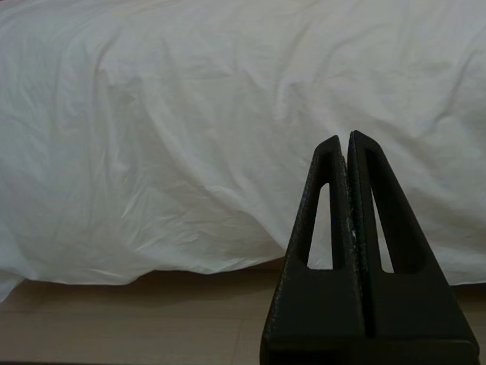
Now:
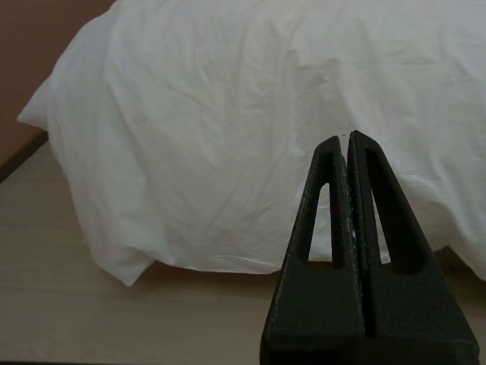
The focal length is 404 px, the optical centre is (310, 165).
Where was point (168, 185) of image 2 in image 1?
[9, 205]
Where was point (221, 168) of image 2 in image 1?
[51, 186]
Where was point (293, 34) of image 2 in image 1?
[102, 55]
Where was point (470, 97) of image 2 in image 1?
[262, 107]
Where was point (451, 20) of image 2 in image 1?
[247, 33]
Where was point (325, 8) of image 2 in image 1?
[136, 27]
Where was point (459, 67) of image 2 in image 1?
[250, 79]
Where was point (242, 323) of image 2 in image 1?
[122, 333]
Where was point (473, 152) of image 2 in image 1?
[271, 161]
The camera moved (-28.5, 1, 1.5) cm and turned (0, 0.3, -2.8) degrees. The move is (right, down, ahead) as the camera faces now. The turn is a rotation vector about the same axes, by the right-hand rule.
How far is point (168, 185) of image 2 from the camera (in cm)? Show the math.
Same point in image 1: (9, 205)
Lens distortion: small
Without the rotation = (9, 205) rotated by (0, -0.3, 2.8) degrees = (4, 190)
Disparity in x = 4 - 168 = -164 px
Pixels from centre = 4 - 310 = -306 px
Depth = (focal length · move right - pixels from centre · move ahead) / disparity = (404 · (-28.5) - (-306) · 1.5) / (-164) = (-11514 - (-459)) / (-164) = -11055 / (-164) = 67.4 cm
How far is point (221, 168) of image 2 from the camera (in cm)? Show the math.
Same point in image 1: (51, 186)
Lens distortion: small
Without the rotation = (51, 186) rotated by (0, -0.3, 2.8) degrees = (47, 173)
Disparity in x = 47 - 221 = -174 px
Pixels from centre = 47 - 310 = -263 px
Depth = (focal length · move right - pixels from centre · move ahead) / disparity = (404 · (-28.5) - (-263) · 1.5) / (-174) = (-11514 - (-394.5)) / (-174) = -11119.5 / (-174) = 63.9 cm
